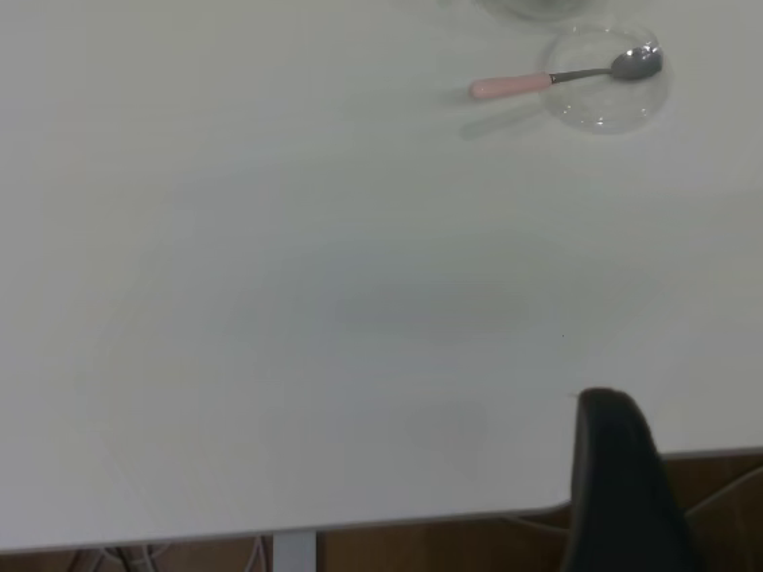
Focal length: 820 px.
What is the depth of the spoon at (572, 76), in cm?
56.7
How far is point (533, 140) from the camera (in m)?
0.550
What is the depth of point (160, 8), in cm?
60.3
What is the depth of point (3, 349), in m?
0.493
